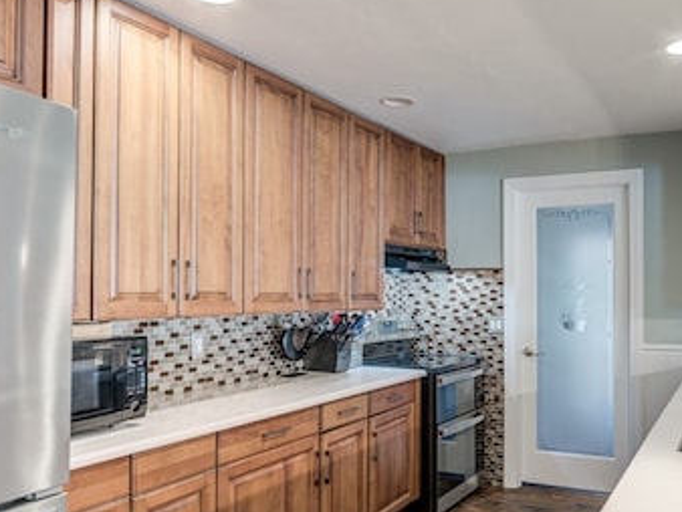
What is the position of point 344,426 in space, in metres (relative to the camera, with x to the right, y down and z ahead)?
(0.03, 0.81, 3.09)

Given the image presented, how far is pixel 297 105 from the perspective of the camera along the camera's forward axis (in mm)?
3196

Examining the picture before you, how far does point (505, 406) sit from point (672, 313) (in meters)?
1.27

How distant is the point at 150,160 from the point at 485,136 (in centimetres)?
225

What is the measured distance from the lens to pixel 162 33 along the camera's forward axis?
8.31 feet

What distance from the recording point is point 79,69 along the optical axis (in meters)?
2.26

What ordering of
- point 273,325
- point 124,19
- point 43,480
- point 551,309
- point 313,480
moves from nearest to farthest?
point 43,480, point 124,19, point 313,480, point 273,325, point 551,309

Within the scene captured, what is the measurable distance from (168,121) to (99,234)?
0.52 meters

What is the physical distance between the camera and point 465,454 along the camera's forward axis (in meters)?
4.01

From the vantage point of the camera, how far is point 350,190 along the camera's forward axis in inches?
141

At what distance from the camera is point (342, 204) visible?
3495mm

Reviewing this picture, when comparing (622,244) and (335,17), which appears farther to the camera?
(622,244)

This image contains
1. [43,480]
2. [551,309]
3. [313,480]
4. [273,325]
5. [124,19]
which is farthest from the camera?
[551,309]

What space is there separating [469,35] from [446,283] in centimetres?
239

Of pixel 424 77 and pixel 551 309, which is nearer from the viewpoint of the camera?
pixel 424 77

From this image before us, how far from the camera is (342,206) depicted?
137 inches

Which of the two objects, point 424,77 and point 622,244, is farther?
point 622,244

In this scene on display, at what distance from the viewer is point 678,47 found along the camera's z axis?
244 centimetres

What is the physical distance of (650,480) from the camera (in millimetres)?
1341

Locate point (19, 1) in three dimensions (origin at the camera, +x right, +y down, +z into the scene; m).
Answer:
(-0.74, -0.60, 1.75)

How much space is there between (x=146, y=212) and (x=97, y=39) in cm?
57

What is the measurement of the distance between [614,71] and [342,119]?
1414 mm

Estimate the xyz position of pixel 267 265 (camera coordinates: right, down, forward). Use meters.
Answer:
(-0.30, 0.04, 2.96)
